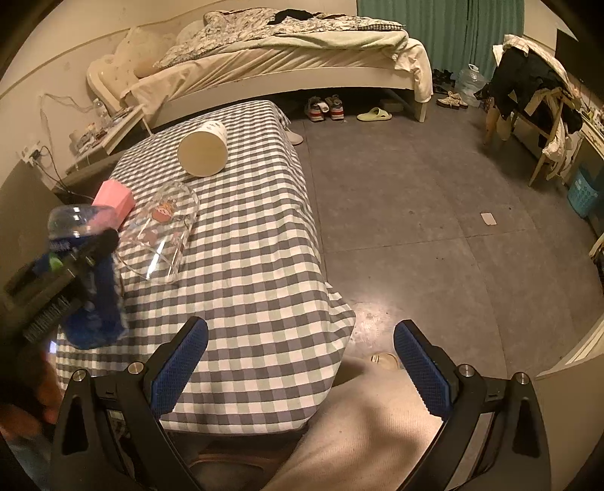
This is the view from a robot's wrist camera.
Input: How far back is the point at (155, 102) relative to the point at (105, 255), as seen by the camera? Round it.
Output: 0.88m
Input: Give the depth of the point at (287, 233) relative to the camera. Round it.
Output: 0.23m
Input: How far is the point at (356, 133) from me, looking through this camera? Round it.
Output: 1.22m
